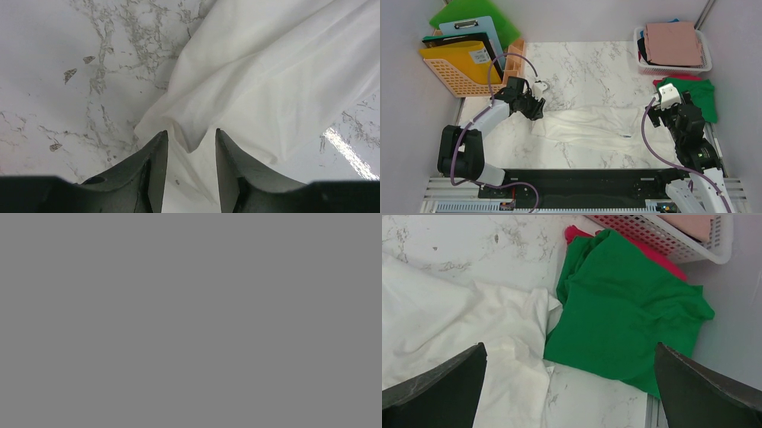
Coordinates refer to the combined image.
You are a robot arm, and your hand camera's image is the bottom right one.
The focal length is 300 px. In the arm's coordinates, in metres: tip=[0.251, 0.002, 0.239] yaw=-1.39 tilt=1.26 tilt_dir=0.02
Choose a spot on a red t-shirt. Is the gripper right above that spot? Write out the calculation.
Red t-shirt: at (573, 233)
Spot straight below the gripper: (483, 390)
Offset right in the image: about 0.109 m
Offset up in the image: about 0.233 m
Image right, in the arm's axes = (cos(yaw), sin(yaw)) = (cos(-1.39), sin(-1.39)) = (0.180, -0.984)
Image up, in the arm's axes = (-sin(yaw), cos(yaw)) = (0.984, 0.180)
Move = offset right * image right + offset up * image up = 0.109 * (0.180, -0.984) + 0.233 * (0.984, 0.180) = (0.249, -0.065) m
Goal = tip + move = (0.251, 0.002) + (0.249, -0.065) = (0.500, -0.063) m
Length of the move = sqrt(0.249^2 + (-0.065)^2) = 0.257 m
Lined up (within 0.02 m)? 0.257 >= 0.02, so no
